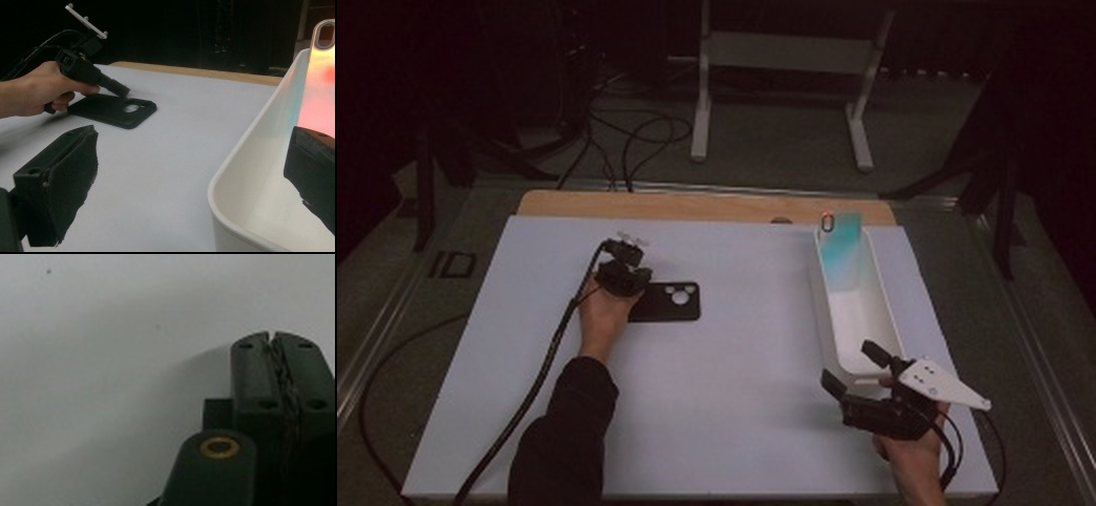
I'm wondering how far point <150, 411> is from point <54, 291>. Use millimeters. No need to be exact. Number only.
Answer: 41
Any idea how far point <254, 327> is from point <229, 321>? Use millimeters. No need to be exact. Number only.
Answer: 7
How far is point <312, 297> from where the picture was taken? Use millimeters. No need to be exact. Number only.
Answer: 114
